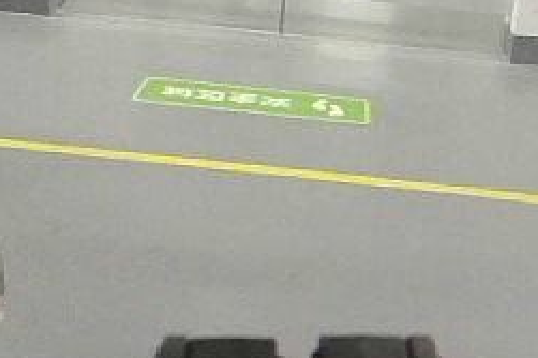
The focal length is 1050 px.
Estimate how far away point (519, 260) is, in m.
2.414
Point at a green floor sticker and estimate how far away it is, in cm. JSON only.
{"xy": [157, 91], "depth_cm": 342.3}
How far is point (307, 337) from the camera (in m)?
2.009
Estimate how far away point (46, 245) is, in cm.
228.9
